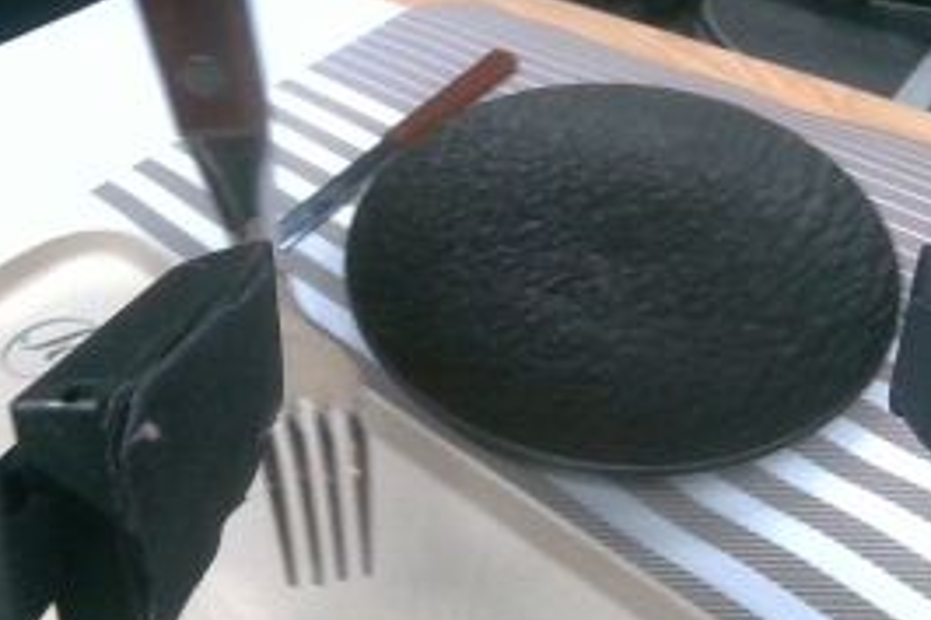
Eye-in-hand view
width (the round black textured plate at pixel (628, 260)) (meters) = 0.20
